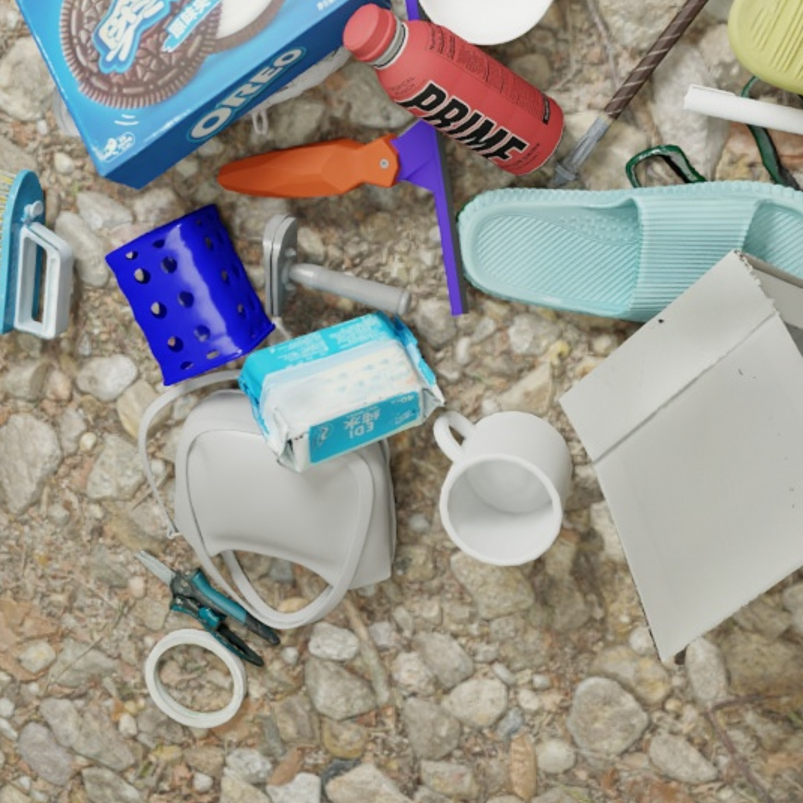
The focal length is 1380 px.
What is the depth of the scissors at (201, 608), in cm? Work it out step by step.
Edges: (140, 552), (272, 645)
Actual size across the line of sight: about 14.2 cm
Size in pixels = sqrt((272 - 140)^2 + (645 - 552)^2) = 161 px
Depth = focal length * actual size / size in pixels = 1380 * 14.2 / 161 = 121.7 cm
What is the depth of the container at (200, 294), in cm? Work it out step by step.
Edges: (159, 226), (225, 364)
Actual size across the line of sight: about 12.1 cm
Size in pixels = sqrt((225 - 159)^2 + (364 - 226)^2) = 153 px
Depth = focal length * actual size / size in pixels = 1380 * 12.1 / 153 = 109.1 cm
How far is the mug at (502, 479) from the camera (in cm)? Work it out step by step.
Edges: (501, 411), (501, 566)
Actual size across the line of sight: about 12.0 cm
Size in pixels = 566 - 411 = 155 px
Depth = focal length * actual size / size in pixels = 1380 * 12.0 / 155 = 106.8 cm
